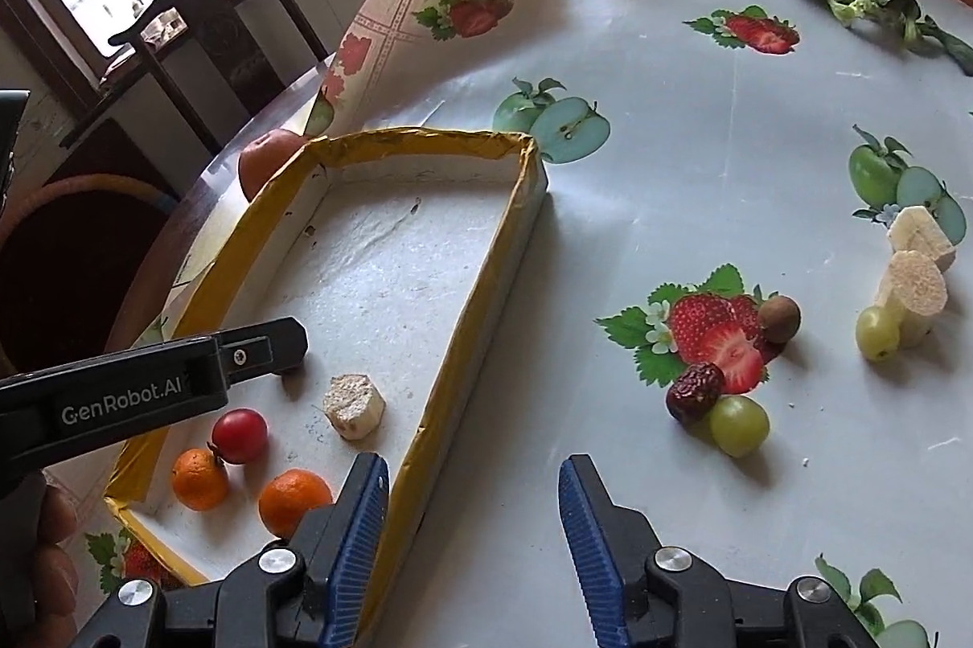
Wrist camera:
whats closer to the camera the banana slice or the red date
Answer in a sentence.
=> That would be the red date.
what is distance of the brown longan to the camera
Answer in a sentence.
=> I'd estimate 192 mm.
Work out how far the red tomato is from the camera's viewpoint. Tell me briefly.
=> Around 244 mm.
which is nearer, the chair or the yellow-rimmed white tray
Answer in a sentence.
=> The yellow-rimmed white tray is in front.
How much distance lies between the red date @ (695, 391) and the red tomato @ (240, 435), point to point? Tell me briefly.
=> Close to 226 mm.
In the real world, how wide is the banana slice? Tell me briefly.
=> 29 mm or so.
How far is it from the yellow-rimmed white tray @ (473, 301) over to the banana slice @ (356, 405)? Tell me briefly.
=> About 78 mm apart.
